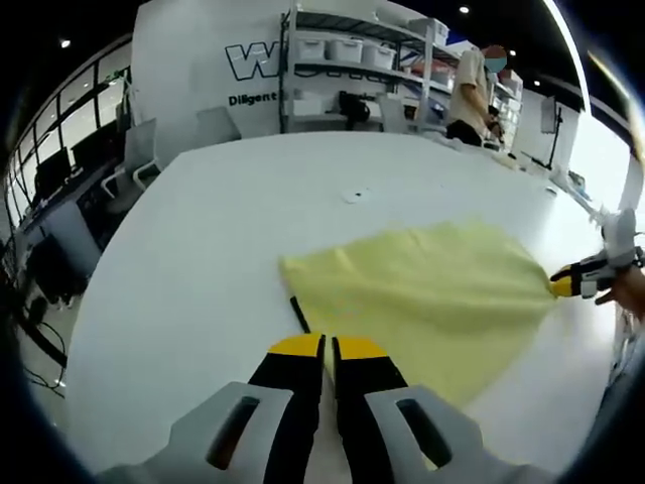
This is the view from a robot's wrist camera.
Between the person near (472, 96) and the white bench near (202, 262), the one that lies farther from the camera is the person.
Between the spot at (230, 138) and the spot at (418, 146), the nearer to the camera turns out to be the spot at (418, 146).
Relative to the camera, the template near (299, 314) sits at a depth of 18 cm.
